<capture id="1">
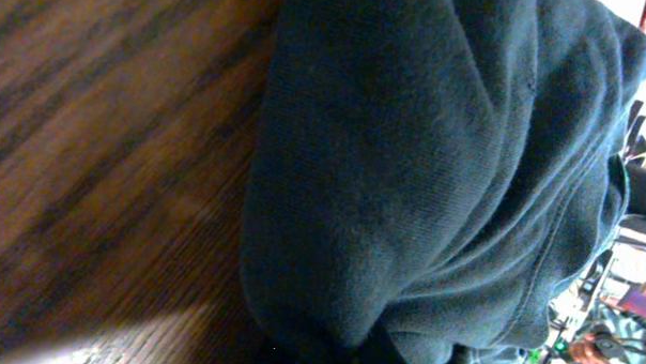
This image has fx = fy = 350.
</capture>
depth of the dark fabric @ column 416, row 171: 7.6 cm
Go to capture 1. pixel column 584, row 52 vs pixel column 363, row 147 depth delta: 3.7 cm
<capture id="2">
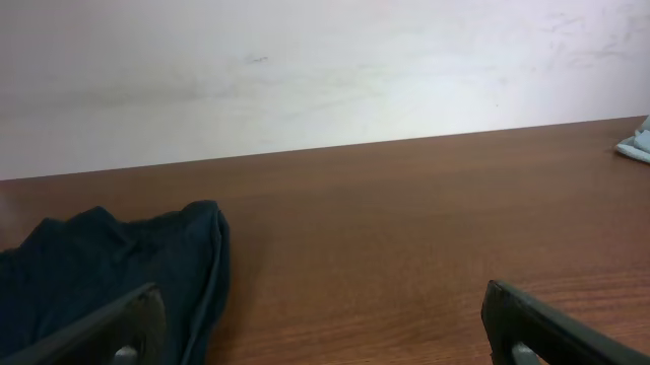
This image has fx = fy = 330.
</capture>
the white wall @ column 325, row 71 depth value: 56.8 cm
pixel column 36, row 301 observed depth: 28.5 cm
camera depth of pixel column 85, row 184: 55.5 cm
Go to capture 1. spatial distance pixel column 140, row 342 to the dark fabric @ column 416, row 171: 6.8 cm
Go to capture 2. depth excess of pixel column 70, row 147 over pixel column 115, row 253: 23.3 cm
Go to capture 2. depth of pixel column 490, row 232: 38.4 cm
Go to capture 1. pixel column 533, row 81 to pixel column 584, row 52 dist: 3.6 cm
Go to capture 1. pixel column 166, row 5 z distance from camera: 5.5 cm
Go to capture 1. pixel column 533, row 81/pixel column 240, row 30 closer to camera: pixel column 240, row 30
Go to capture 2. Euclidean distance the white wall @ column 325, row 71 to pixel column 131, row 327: 54.0 cm
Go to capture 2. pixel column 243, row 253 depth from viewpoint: 37.6 cm
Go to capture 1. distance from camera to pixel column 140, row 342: 7.2 cm
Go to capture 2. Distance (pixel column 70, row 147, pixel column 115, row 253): 35.5 cm
